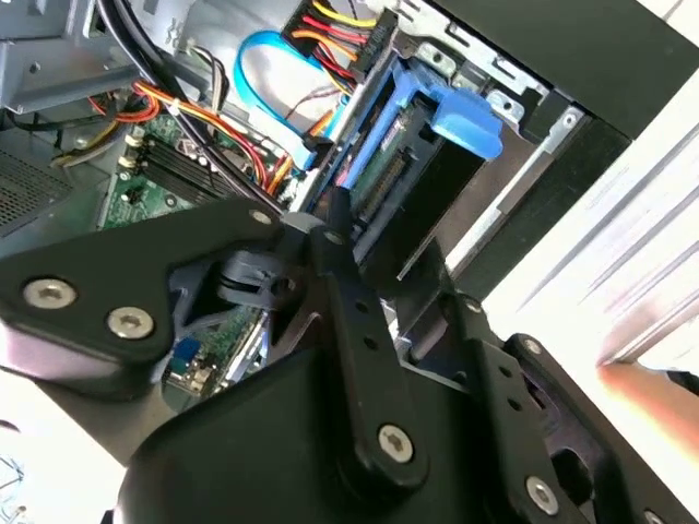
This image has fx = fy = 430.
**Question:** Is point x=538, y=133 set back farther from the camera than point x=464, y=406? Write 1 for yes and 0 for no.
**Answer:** 1

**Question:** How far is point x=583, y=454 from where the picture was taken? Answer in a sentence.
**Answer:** Point x=583, y=454 sits 94 millimetres from the camera.

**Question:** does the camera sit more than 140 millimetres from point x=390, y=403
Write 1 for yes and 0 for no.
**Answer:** 0

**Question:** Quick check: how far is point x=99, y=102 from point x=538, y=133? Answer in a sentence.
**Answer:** Between point x=99, y=102 and point x=538, y=133, the distance is 295 millimetres.

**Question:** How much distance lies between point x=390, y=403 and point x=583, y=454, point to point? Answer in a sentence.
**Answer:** The real-world distance between point x=390, y=403 and point x=583, y=454 is approximately 55 millimetres.

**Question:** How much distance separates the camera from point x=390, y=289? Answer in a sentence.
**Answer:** Point x=390, y=289 has a depth from the camera of 161 millimetres.

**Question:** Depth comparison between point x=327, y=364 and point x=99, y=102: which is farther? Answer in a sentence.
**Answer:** Measured from the camera, the farther of point x=327, y=364 and point x=99, y=102 is point x=99, y=102.

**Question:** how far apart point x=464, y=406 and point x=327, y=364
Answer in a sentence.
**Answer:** Measured point to point, point x=464, y=406 and point x=327, y=364 are 31 millimetres apart.

